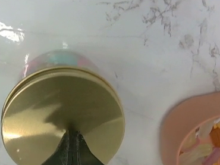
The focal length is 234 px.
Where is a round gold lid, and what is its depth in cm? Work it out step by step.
Pixel: (63, 119)
Edges: (1, 124), (122, 109)
Size in the image = √((122 − 1)² + (124 − 109)²) = 122 px
True size ≈ 7.7 cm
Distance = focal length × true size / size in the image = 234 × 7.7 / 122 = 14.8 cm
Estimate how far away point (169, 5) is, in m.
0.19
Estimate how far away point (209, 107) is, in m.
0.20
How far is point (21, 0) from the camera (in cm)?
17.5
